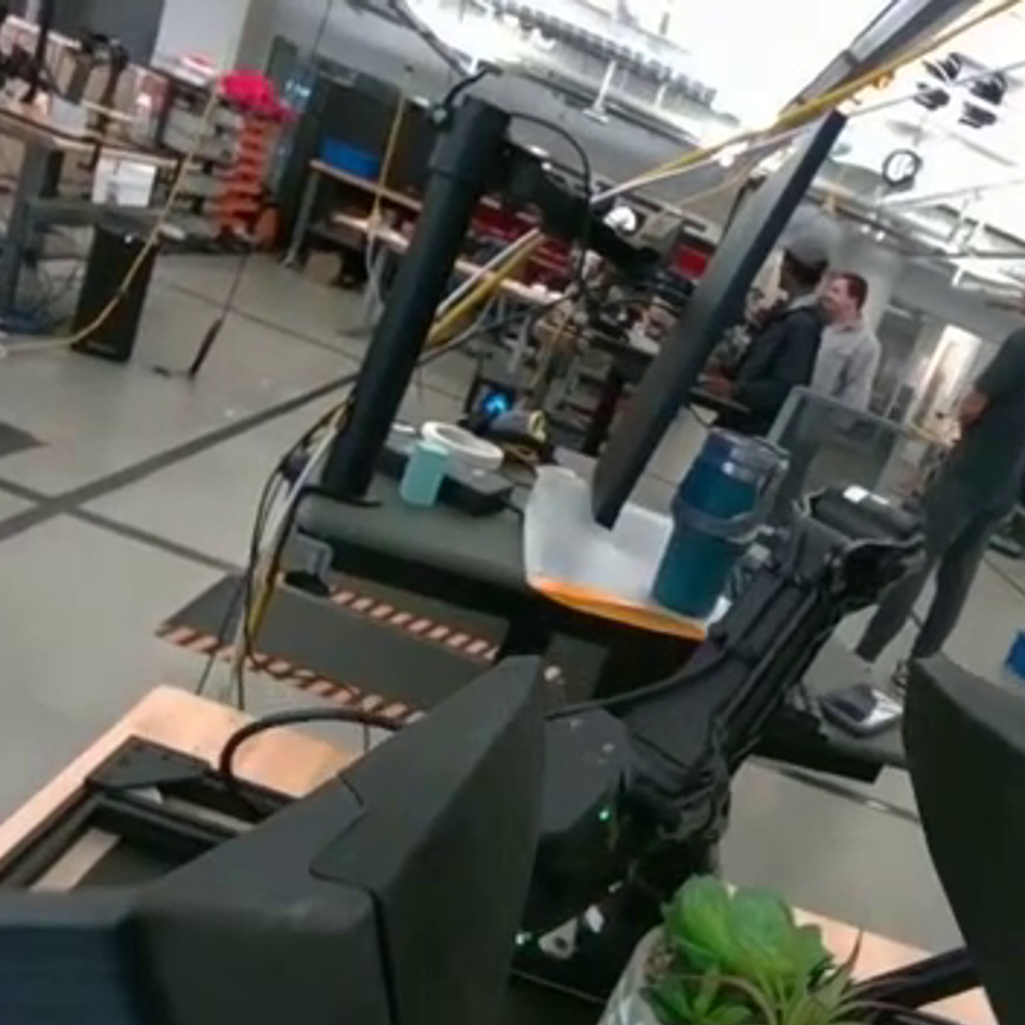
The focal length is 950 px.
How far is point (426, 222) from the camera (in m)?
0.858
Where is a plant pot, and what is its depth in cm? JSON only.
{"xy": [624, 1006], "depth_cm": 49.5}
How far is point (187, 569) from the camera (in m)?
2.609
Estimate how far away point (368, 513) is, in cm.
90.7
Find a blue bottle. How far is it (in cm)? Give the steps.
Location: (729, 484)
Edges: (670, 606), (754, 436)
Apparent size = √((754 - 670)² + (606 - 436)²) = 190 px
True size ≈ 18.8 cm
Depth = focal length · true size / apparent size = 950 · 18.8 / 190 = 94.0 cm
